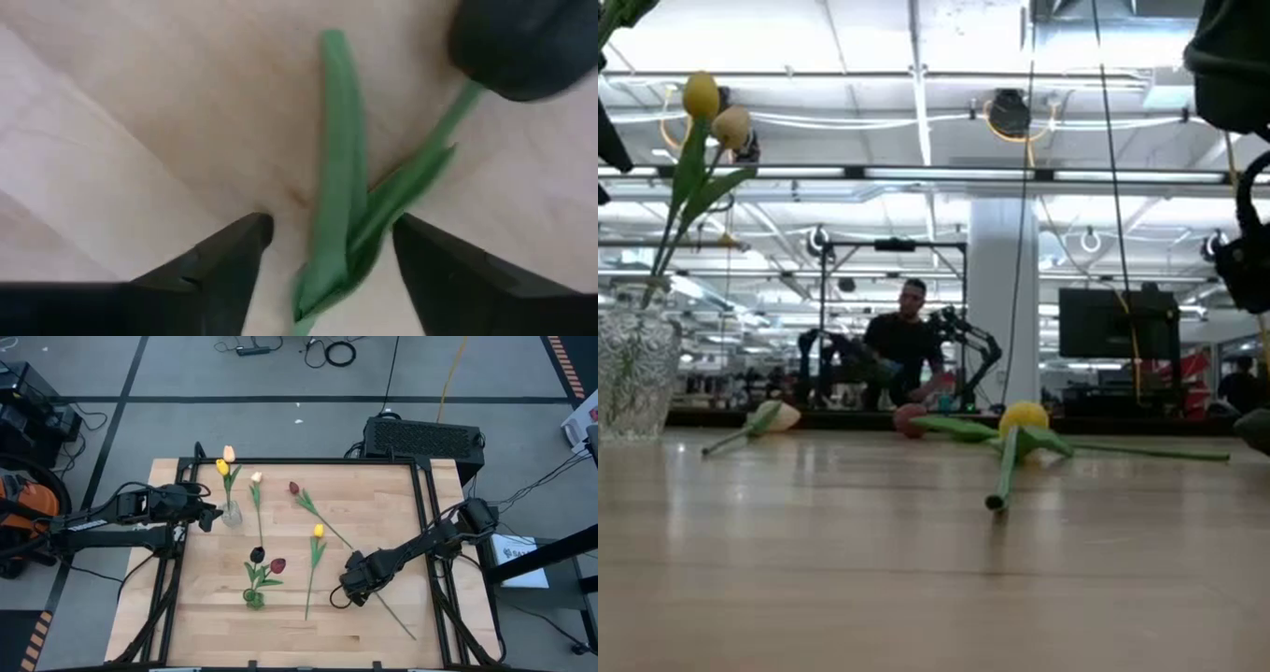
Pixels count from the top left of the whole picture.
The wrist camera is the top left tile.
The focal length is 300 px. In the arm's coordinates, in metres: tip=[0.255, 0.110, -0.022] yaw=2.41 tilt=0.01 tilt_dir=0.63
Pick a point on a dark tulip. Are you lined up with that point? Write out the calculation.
Dark tulip: at (513, 42)
Where the gripper would land: (328, 220)
Gap right in the image ≈ 0.040 m
Gap up in the image ≈ 0.059 m
Image right, in the arm's axes = (cos(yaw), sin(yaw)) = (cos(2.41), sin(2.41)) = (-0.744, 0.668)
Image up, in the arm's axes = (-sin(yaw), cos(yaw)) = (-0.668, -0.744)
Move = gap right × image right + gap up × image up = 0.040 × (-0.744, 0.668) + 0.059 × (-0.668, -0.744) = (-0.069, -0.017) m
Goal = tip + move = (0.255, 0.110) + (-0.069, -0.017) = (0.186, 0.093) m
Length of the move = √((-0.069)² + (-0.017)²) = 0.071 m
Lined up (within 0.02 m)? 0.071 ≥ 0.02, so no
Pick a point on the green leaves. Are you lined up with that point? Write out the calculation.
Green leaves: at (351, 214)
Where the gripper would land: (328, 220)
Gap right in the image ≈ 0.005 m
Gap up in the image ≈ 0.009 m
Image right, in the arm's axes = (cos(yaw), sin(yaw)) = (cos(2.41), sin(2.41)) = (-0.744, 0.668)
Image up, in the arm's axes = (-sin(yaw), cos(yaw)) = (-0.668, -0.744)
Move = gap right × image right + gap up × image up = 0.005 × (-0.744, 0.668) + 0.009 × (-0.668, -0.744) = (-0.010, -0.003) m
Goal = tip + move = (0.255, 0.110) + (-0.010, -0.003) = (0.245, 0.107) m
Length of the move = √((-0.010)² + (-0.003)²) = 0.010 m
Lined up (within 0.02 m)? 0.010 < 0.02, so yes
